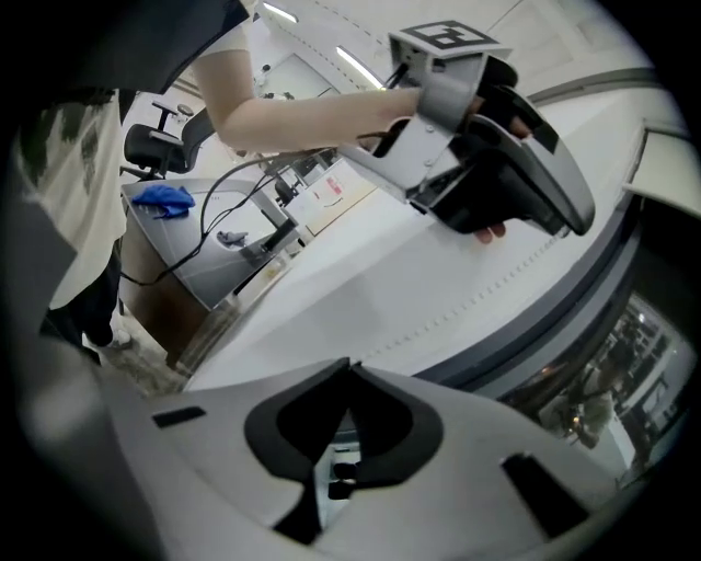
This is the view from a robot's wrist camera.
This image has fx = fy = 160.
Between point (410, 174) and point (206, 248), the one that lies farther from the camera is point (206, 248).
Relative to the camera, point (401, 175) sits at a depth of 0.084 m.
The camera sees point (439, 169) at a depth of 0.078 m.
Point (451, 216) appears at a camera distance of 0.120 m.
The range from the camera to point (493, 346) is 0.210 m.
The camera sees point (480, 247) at a depth of 0.168 m.
